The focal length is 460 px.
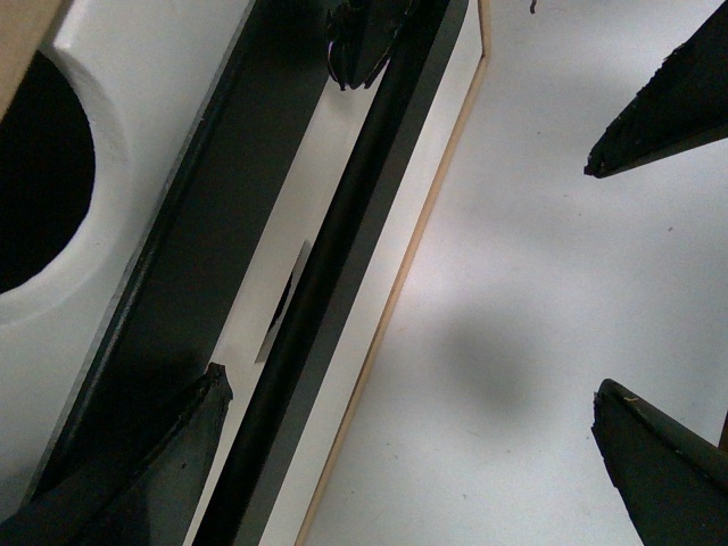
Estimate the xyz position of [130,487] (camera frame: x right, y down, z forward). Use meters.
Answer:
(-0.034, 0.030, 0.066)

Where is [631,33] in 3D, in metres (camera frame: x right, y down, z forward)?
(0.141, -0.129, 0.236)

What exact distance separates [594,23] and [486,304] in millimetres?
165

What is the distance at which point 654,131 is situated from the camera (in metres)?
0.101

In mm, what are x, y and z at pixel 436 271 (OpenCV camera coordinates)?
(38, -5, 241)

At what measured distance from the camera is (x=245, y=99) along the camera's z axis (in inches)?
3.46

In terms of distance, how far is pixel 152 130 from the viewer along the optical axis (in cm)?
7.5

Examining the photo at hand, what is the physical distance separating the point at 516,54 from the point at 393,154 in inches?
8.46

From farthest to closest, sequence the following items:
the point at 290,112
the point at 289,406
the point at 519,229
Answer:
the point at 519,229 → the point at 290,112 → the point at 289,406

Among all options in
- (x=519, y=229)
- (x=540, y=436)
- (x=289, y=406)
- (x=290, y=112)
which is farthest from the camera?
(x=519, y=229)

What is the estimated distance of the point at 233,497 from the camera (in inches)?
3.08

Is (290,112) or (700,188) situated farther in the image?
(700,188)

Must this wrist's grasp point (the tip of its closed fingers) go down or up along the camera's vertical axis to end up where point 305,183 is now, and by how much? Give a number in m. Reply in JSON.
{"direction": "up", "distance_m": 0.047}

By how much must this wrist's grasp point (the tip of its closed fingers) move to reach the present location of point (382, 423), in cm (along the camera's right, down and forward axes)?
(0.1, 5.2, 13.0)

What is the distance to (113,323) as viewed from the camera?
0.263 ft

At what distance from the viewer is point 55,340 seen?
7.2 cm

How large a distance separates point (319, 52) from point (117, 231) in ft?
0.200

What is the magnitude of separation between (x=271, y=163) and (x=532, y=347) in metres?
0.166

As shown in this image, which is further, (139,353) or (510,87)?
(510,87)

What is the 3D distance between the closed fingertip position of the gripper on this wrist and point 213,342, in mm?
43

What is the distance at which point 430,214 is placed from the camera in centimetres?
24.9

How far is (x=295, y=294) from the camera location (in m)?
0.083

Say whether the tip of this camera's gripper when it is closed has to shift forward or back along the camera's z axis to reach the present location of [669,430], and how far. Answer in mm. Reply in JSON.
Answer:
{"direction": "back", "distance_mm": 21}

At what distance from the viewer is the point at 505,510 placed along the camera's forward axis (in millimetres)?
206

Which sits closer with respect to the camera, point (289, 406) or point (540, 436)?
point (289, 406)

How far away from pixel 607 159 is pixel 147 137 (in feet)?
0.349

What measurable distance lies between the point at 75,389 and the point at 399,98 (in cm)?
7.9
